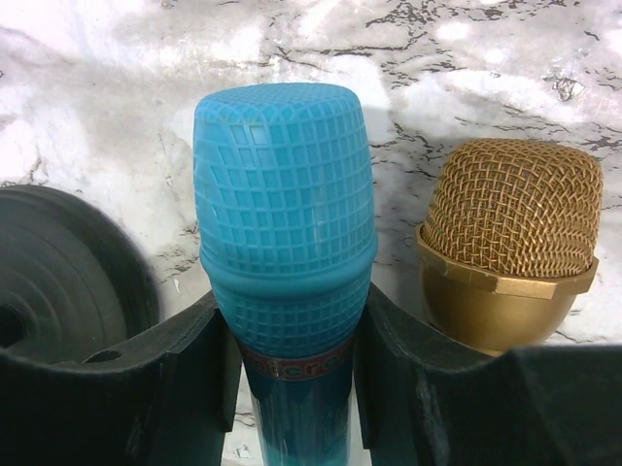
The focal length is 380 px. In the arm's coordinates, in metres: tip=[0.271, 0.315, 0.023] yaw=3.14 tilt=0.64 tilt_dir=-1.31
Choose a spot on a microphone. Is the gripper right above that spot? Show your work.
Microphone: pixel (508, 232)
Spot straight below the gripper: (298, 285)
Offset right in the image ≈ 0.062 m
Offset up in the image ≈ 0.033 m
Image right, in the arm's axes = (cos(yaw), sin(yaw)) = (cos(3.14), sin(3.14)) = (-1.000, 0.002)
Image up, in the arm's axes = (-sin(yaw), cos(yaw)) = (-0.002, -1.000)
Move = offset right · image right + offset up · image up = 0.062 · (-1.000, 0.002) + 0.033 · (-0.002, -1.000) = (-0.062, -0.033) m
Goal = tip + move = (0.271, 0.315) + (-0.062, -0.033) = (0.209, 0.282) m
Distance to move = √((-0.062)² + (-0.033)²) = 0.070 m
Lined up (within 0.02 m)? 0.070 ≥ 0.02, so no
